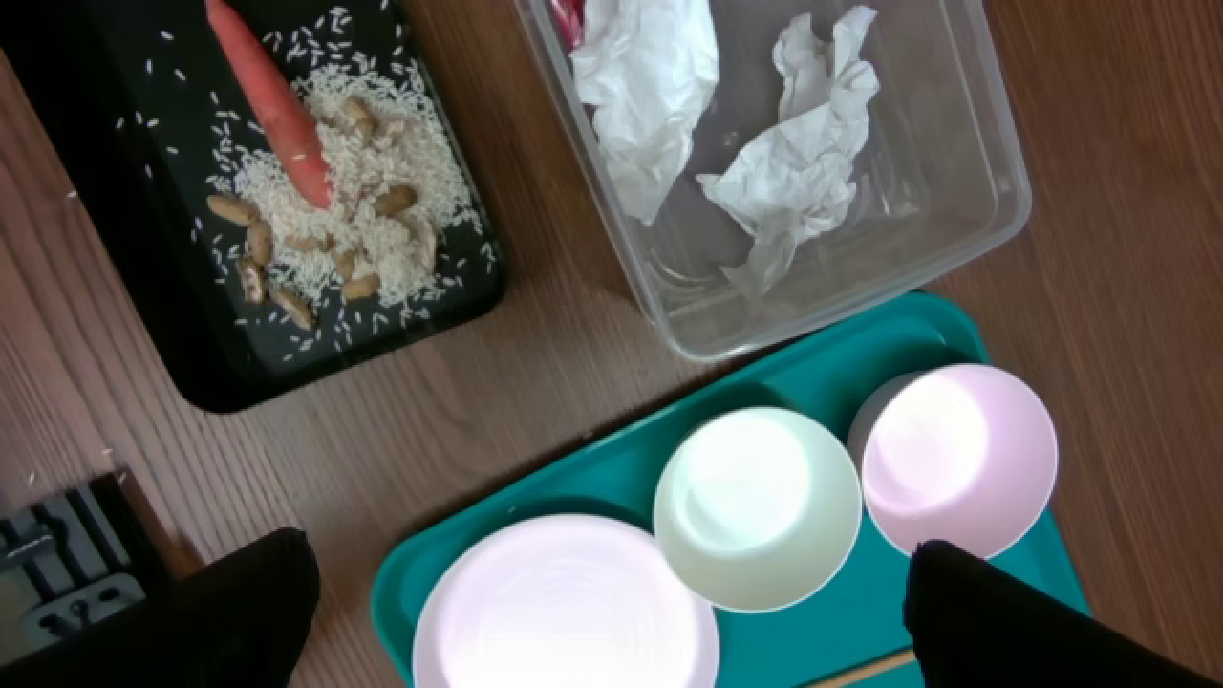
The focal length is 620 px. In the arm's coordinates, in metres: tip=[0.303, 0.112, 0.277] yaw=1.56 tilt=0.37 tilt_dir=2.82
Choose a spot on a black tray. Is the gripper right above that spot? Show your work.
Black tray: pixel (79, 44)
Where the gripper would land: (556, 350)
Gap right in the picture ≈ -0.255 m
Gap up in the picture ≈ 0.164 m
Picture right, in the arm's axes = (cos(yaw), sin(yaw)) = (cos(1.56), sin(1.56)) = (0.011, 1.000)
Picture up, in the arm's axes = (-sin(yaw), cos(yaw)) = (-1.000, 0.011)
Move = gap right * picture right + gap up * picture up = -0.255 * (0.011, 1.000) + 0.164 * (-1.000, 0.011) = (-0.167, -0.253) m
Target = tip + move = (0.303, 0.112) + (-0.167, -0.253) = (0.136, -0.141) m
Distance to move = sqrt((-0.167)^2 + (-0.253)^2) = 0.303 m
Lined up (within 0.02 m)? 0.303 >= 0.02, so no
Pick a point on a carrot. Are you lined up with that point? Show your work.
Carrot: pixel (281, 115)
Where the gripper would land: (556, 350)
Gap right in the picture ≈ -0.144 m
Gap up in the picture ≈ 0.126 m
Picture right, in the arm's axes = (cos(yaw), sin(yaw)) = (cos(1.56), sin(1.56)) = (0.011, 1.000)
Picture up, in the arm's axes = (-sin(yaw), cos(yaw)) = (-1.000, 0.011)
Move = gap right * picture right + gap up * picture up = -0.144 * (0.011, 1.000) + 0.126 * (-1.000, 0.011) = (-0.128, -0.143) m
Target = tip + move = (0.303, 0.112) + (-0.128, -0.143) = (0.175, -0.031) m
Distance to move = sqrt((-0.128)^2 + (-0.143)^2) = 0.192 m
Lined up (within 0.02 m)? 0.192 >= 0.02, so no
